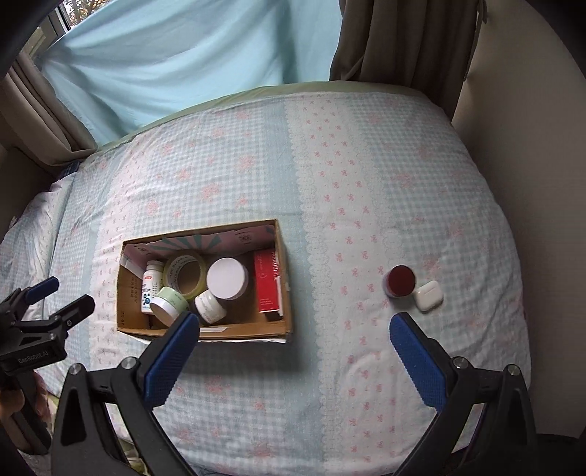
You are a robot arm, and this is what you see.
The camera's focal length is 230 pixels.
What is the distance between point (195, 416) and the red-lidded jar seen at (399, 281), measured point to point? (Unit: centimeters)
43.8 cm.
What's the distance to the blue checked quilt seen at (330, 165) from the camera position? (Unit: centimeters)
44.0 cm.
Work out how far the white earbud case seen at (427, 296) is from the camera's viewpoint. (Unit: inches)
12.8 in.
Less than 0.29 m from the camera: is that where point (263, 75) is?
No.
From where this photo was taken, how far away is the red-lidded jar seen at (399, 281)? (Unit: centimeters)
32.1 cm.
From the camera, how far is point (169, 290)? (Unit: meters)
0.333 m.
